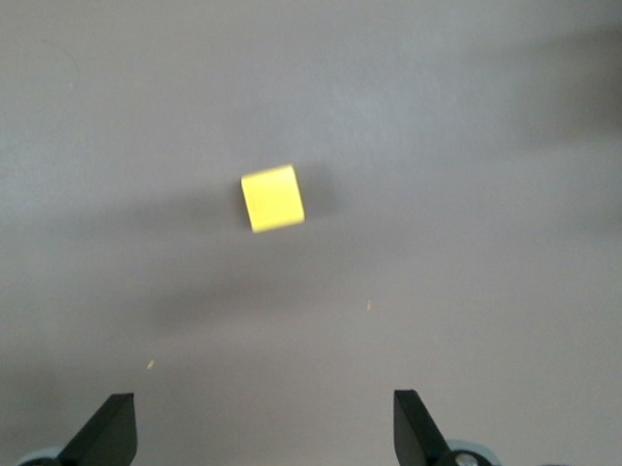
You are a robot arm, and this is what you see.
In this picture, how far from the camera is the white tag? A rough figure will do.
No white tag in view, so I can't say.
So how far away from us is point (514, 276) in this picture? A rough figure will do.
464 mm
